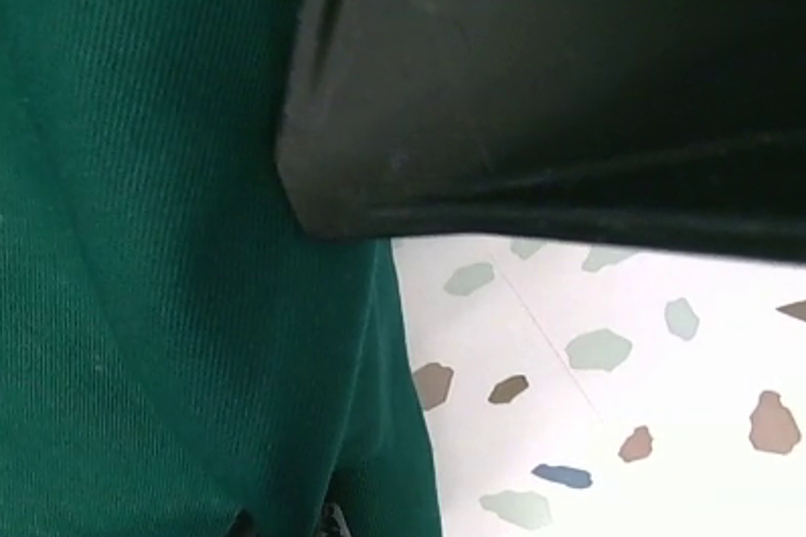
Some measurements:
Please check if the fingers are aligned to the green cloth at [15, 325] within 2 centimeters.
No.
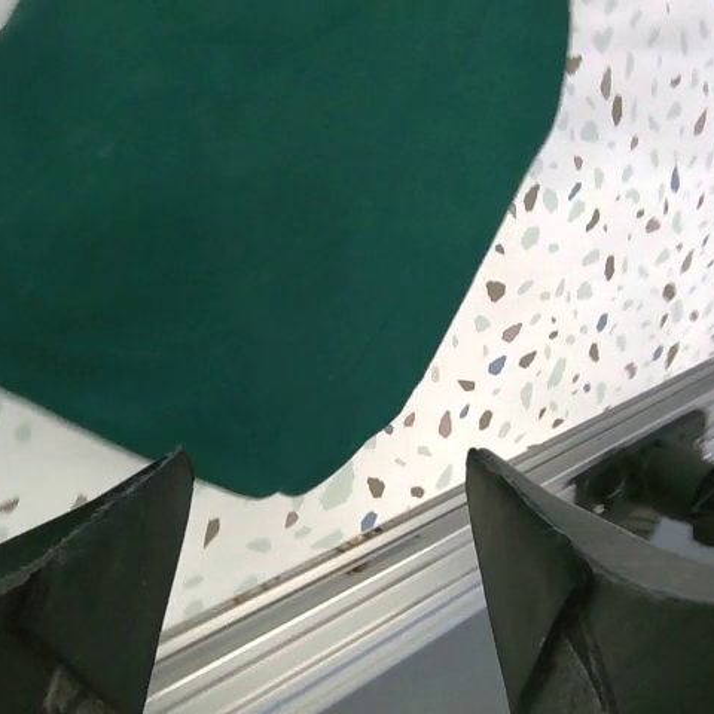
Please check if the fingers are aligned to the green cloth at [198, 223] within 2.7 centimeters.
No.
